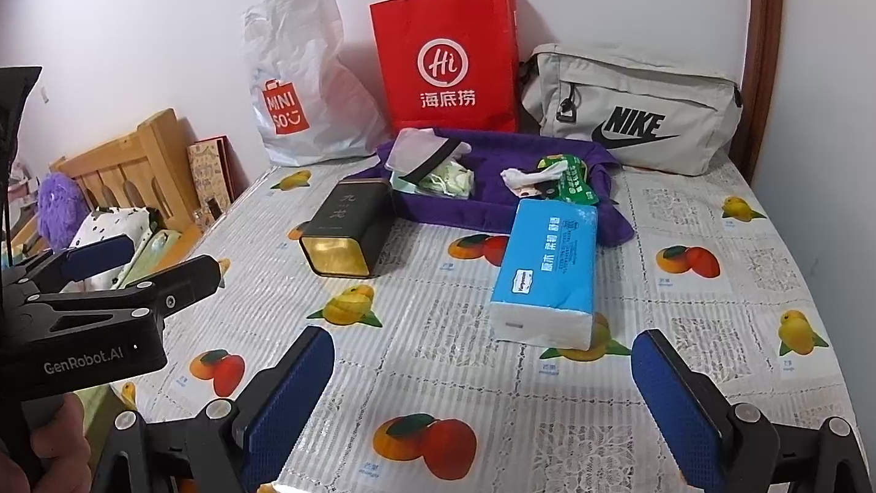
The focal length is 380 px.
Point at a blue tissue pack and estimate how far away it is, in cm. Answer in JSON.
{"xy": [541, 302], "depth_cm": 30.6}
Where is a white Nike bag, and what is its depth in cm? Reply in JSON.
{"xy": [660, 117], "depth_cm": 52.5}
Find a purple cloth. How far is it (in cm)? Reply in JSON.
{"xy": [490, 208], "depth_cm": 45.8}
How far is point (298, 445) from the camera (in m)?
0.256
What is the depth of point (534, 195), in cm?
47.4
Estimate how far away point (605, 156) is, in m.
0.548
